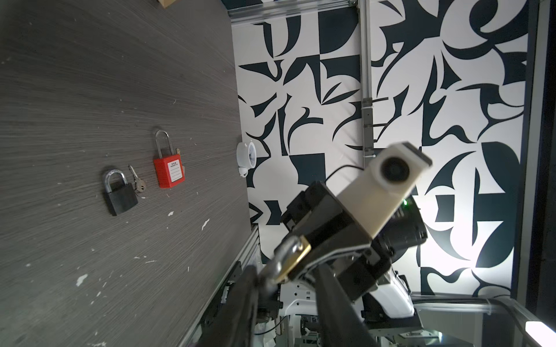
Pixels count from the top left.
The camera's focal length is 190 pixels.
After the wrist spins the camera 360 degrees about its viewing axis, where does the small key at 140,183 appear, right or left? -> Left.
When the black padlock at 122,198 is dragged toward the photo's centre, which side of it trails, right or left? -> Left.
